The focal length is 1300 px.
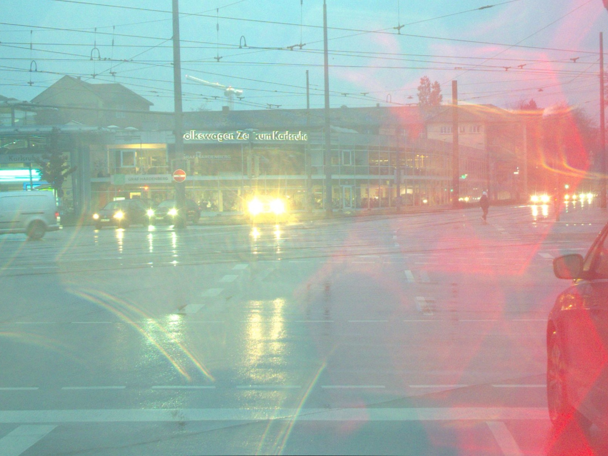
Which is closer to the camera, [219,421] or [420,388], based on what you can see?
[219,421]

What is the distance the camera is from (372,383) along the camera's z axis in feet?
35.5

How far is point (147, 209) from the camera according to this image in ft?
198

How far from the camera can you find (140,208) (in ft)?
198

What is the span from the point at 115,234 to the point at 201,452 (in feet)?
173

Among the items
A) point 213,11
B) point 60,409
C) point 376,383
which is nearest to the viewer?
point 60,409

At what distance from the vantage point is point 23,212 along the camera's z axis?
1927 inches

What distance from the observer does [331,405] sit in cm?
991

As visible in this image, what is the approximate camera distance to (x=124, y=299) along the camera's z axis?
60.2 metres

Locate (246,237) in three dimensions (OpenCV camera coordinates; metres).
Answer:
(-2.67, 0.43, 60.63)

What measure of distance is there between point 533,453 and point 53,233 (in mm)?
42689

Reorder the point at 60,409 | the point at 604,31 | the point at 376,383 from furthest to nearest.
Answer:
the point at 604,31
the point at 376,383
the point at 60,409

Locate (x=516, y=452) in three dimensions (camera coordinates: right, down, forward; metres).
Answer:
(1.32, 1.39, 8.13)

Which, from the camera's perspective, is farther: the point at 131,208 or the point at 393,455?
the point at 131,208

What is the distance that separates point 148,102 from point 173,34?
10.9 ft

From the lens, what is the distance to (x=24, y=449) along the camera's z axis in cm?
802

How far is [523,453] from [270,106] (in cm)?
5298

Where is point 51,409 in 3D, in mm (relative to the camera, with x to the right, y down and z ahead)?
(-1847, 1321, 9494)

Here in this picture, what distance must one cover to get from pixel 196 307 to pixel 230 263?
259 centimetres

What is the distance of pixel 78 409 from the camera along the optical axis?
952cm

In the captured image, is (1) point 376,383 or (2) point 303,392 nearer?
(2) point 303,392

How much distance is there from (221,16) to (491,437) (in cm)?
5274

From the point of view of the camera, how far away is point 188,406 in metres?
9.76
